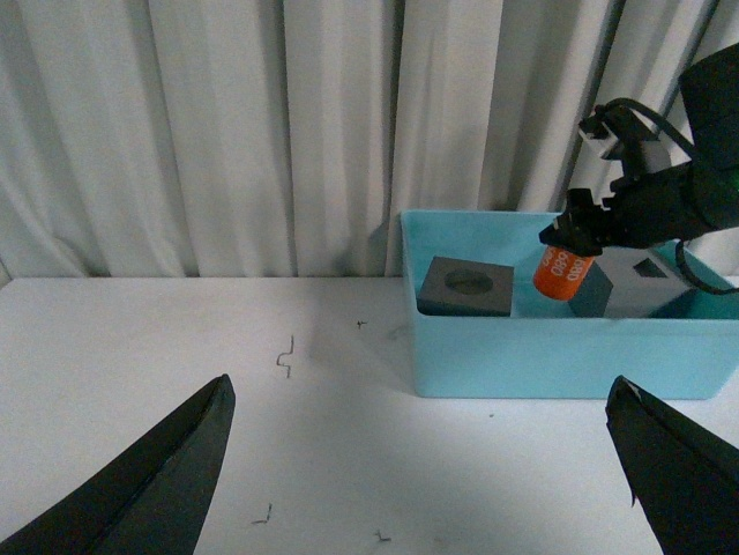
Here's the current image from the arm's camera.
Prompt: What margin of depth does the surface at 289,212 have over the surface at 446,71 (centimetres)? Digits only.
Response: 10.6

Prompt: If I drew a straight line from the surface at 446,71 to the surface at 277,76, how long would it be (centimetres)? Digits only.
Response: 18.0

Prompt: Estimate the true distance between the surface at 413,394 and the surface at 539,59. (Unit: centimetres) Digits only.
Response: 38.5

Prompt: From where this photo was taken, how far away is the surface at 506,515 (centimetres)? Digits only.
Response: 35.2

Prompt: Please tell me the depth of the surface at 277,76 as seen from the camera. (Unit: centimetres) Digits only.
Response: 49.5

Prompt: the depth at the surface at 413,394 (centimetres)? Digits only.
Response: 45.9

